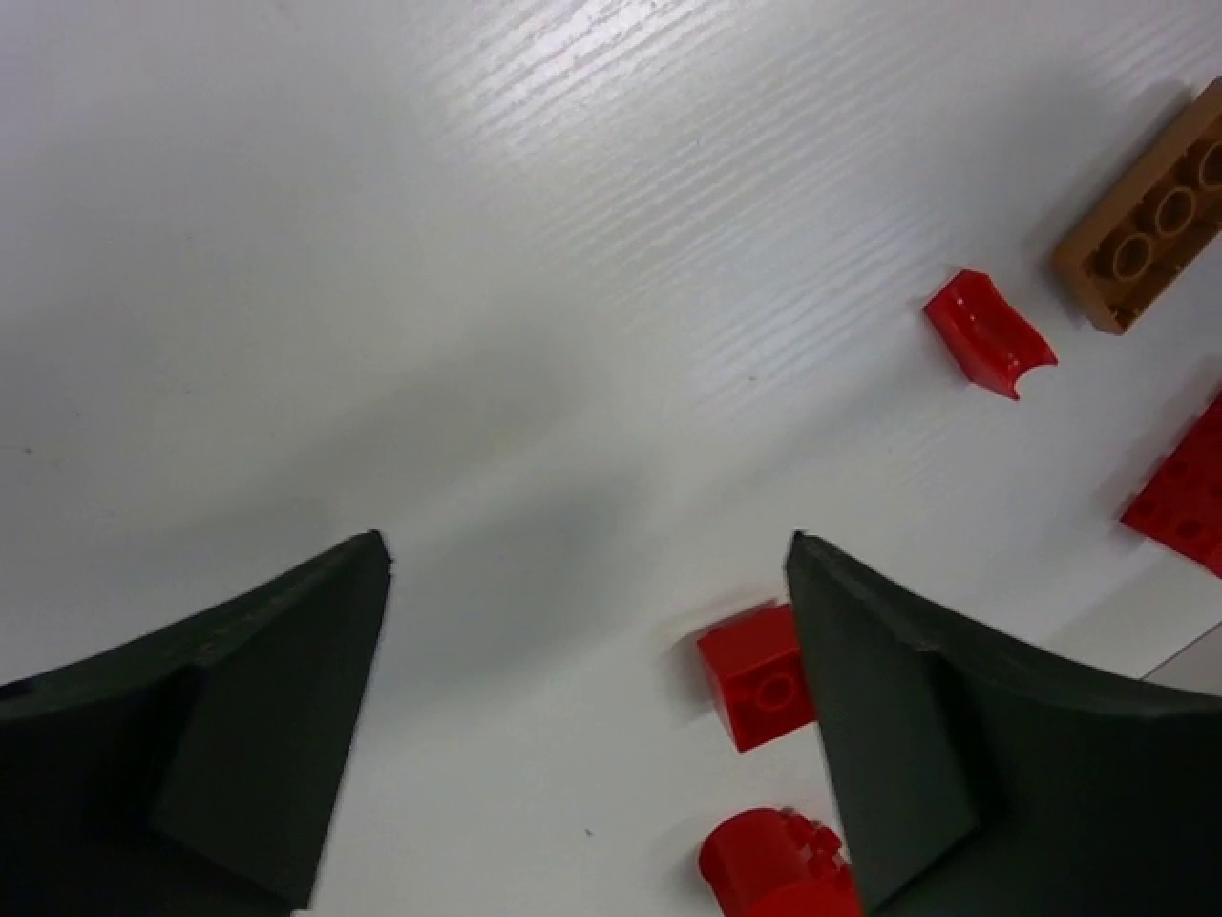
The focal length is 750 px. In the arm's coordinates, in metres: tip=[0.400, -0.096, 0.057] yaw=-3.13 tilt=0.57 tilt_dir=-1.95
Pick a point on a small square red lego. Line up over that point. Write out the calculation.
Small square red lego: pixel (753, 658)
Spot straight below the gripper: (546, 468)
Error right in the image ≈ 0.054 m
Error up in the image ≈ -0.058 m
Image right, in the arm's axes = (cos(yaw), sin(yaw)) = (cos(-3.13), sin(-3.13)) = (-1.000, -0.012)
Image up, in the arm's axes = (-sin(yaw), cos(yaw)) = (0.012, -1.000)
Move = error right * image right + error up * image up = 0.054 * (-1.000, -0.012) + (-0.058) * (0.012, -1.000) = (-0.055, 0.057) m
New position = tip + move = (0.400, -0.096) + (-0.055, 0.057) = (0.345, -0.039) m
Distance to move = sqrt((-0.055)^2 + 0.057^2) = 0.079 m
Already lined up (within 0.02 m)? 0.079 >= 0.02, so no
